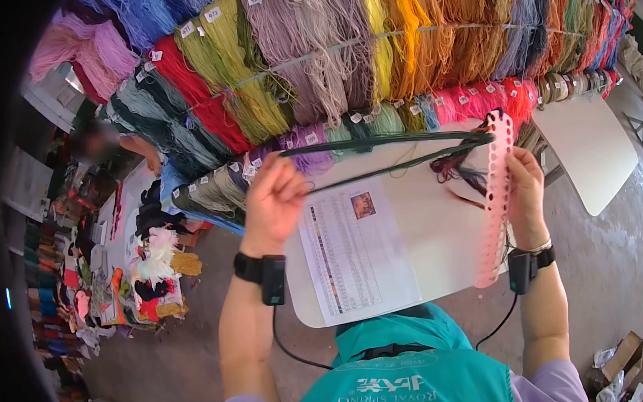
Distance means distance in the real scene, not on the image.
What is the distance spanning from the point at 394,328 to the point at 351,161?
387 mm

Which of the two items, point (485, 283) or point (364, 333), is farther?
point (364, 333)

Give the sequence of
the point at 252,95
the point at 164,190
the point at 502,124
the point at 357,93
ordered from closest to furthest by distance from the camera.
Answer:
the point at 502,124
the point at 252,95
the point at 357,93
the point at 164,190

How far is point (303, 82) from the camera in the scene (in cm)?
41.3

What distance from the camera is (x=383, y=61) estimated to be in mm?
391

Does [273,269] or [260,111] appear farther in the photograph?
[260,111]

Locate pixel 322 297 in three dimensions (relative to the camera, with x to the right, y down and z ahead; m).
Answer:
(-0.002, 0.207, 0.481)

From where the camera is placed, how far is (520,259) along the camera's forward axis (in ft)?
0.79

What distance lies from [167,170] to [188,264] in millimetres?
796

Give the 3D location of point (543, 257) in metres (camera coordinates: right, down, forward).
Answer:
(0.327, 0.084, 0.227)

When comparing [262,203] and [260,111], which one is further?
[260,111]

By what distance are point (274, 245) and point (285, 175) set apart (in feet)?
0.32

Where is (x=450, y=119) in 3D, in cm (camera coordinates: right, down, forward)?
(31.0, -20.7, 49.4)

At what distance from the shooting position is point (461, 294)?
120.5cm

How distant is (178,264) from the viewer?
1096 millimetres

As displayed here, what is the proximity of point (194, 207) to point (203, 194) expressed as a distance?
0.200 ft

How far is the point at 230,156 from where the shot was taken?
1.866 ft

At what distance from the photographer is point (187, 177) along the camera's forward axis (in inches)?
22.64

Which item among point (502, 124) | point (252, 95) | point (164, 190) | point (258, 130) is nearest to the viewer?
point (502, 124)

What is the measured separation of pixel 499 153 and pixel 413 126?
0.25m

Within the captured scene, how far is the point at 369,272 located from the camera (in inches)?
18.51

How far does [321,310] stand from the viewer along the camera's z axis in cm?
46.9

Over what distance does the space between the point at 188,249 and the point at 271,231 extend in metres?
2.01
